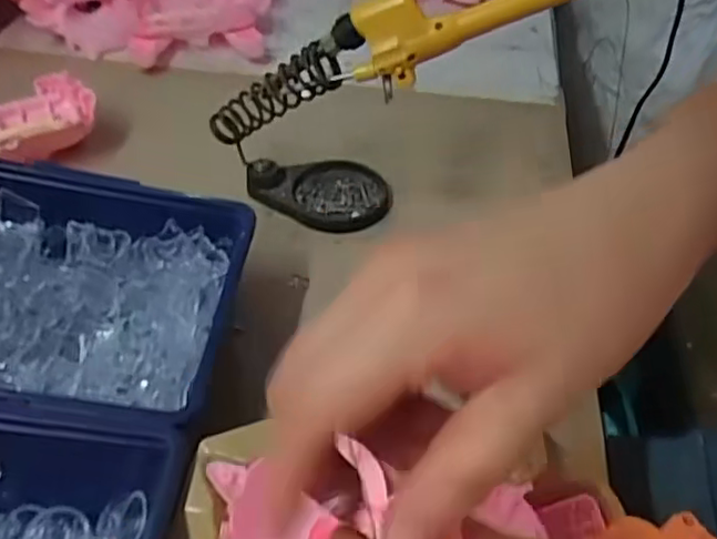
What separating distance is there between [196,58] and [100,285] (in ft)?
0.971

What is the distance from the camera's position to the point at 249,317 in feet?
1.262

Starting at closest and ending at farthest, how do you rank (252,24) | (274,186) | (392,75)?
(392,75), (274,186), (252,24)

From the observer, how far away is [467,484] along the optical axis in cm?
16.7

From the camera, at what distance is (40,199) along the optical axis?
38.6 cm

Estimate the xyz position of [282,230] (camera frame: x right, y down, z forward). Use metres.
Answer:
(-0.050, -0.026, 0.462)

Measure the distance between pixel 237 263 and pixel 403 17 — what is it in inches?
6.48

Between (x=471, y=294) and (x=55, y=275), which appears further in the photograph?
(x=55, y=275)

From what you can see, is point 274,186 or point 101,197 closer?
point 101,197

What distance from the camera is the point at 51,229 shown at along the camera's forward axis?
39.0cm

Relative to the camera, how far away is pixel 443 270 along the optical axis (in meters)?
0.165

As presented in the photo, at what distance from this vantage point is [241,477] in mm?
280

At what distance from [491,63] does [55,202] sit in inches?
15.29

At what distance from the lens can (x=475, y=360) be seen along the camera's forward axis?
163 millimetres

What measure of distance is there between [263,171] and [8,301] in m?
0.177

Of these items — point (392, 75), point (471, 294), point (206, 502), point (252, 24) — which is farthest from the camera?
point (252, 24)

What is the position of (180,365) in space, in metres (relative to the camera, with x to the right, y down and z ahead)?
(-0.087, 0.047, 0.350)

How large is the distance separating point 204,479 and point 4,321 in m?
0.142

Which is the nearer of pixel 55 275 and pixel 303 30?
pixel 55 275

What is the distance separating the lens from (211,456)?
286 millimetres

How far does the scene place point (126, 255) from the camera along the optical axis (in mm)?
391

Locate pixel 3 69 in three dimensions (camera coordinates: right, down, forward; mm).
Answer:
(-294, -167, 606)

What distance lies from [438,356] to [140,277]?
0.258 meters
